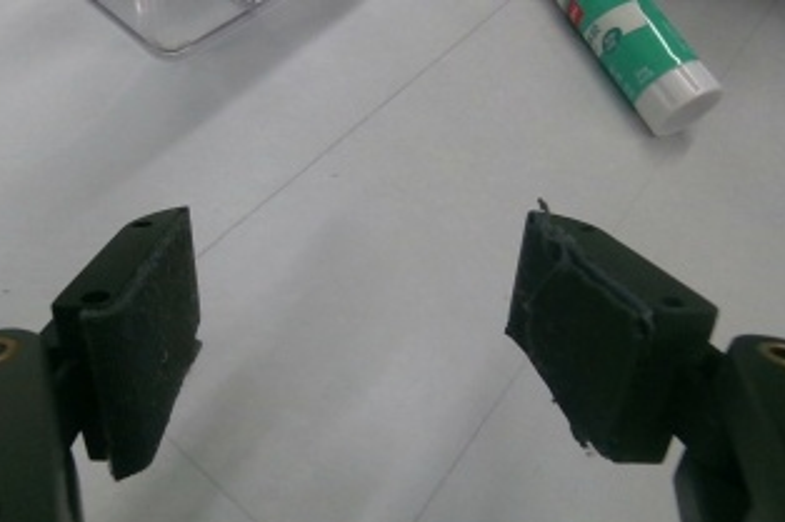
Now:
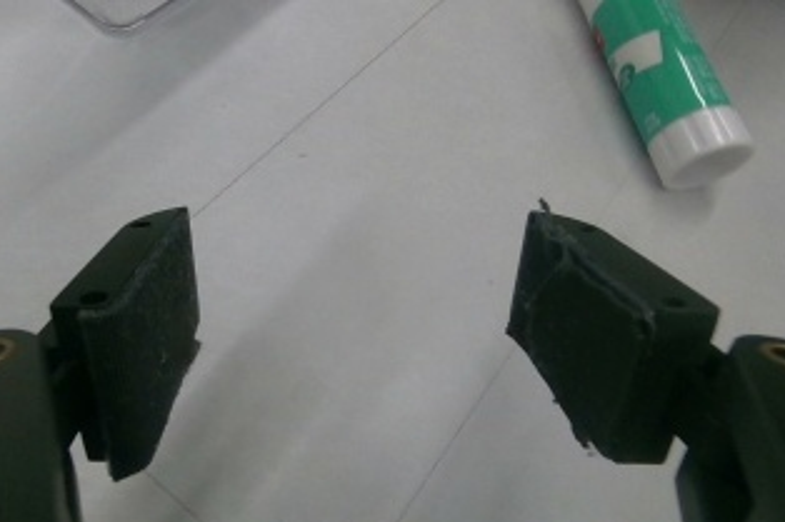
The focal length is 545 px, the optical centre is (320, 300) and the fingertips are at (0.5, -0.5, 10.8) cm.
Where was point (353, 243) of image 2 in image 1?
[378, 255]
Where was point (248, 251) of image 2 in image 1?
[283, 260]
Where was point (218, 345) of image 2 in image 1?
[253, 347]
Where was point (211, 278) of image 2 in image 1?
[250, 286]
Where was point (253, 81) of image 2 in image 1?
[291, 105]
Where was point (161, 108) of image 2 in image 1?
[206, 126]
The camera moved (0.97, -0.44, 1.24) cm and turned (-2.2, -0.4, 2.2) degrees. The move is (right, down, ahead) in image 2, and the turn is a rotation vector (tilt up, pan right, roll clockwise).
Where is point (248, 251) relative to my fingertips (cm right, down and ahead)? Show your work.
Same point in image 1: (283, 260)
Lens distortion: small
Corrected for the turn = (283, 260) rotated by (2.2, 0.4, -2.2) degrees = (285, 240)
Shift in x = 285 − 248 = 37 px
Pixels from centre = 285 − 320 = -35 px
Depth = (focal length × move right − pixels from centre × move ahead) ÷ shift = (545 × 0.97 − (-35) × 1.24) ÷ 37 = (528.65 − (-43.4)) ÷ 37 = 572.05 ÷ 37 = 15.5 cm
Right of the camera = (x − centre x) × depth ÷ focal length = (248 − 320) × 15.5 ÷ 545 = -2.0 cm
Down from the camera = (y − centre y) × depth ÷ focal length = (251 − 300) × 15.5 ÷ 545 = -1.4 cm
From the fingertips = (right, down, depth) − fingertips = (-2.0, -1.4, 15.5) − (0.5, -0.5, 10.8) = (-2.5, -0.9, 4.7) cm
Between the fingers? no
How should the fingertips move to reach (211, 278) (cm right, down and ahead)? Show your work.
Same point in image 1: (250, 286)
Lens distortion: small
Corrected for the turn = (250, 286) rotated by (2.2, 0.4, -2.2) degrees = (253, 268)
Shift in x = 253 − 211 = 42 px
Pixels from centre = 253 − 320 = -67 px
Depth = (focal length × move right − pixels from centre × move ahead) ÷ shift = (545 × 0.97 − (-67) × 1.24) ÷ 42 = (528.65 − (-83.08)) ÷ 42 = 611.73 ÷ 42 = 14.6 cm
Right of the camera = (x − centre x) × depth ÷ focal length = (211 − 320) × 14.6 ÷ 545 = -2.9 cm
Down from the camera = (y − centre y) × depth ÷ focal length = (278 − 300) × 14.6 ÷ 545 = -0.6 cm
From the fingertips = (right, down, depth) − fingertips = (-2.9, -0.6, 14.6) − (0.5, -0.5, 10.8) = (-3.4, -0.1, 3.8) cm
Between the fingers? no
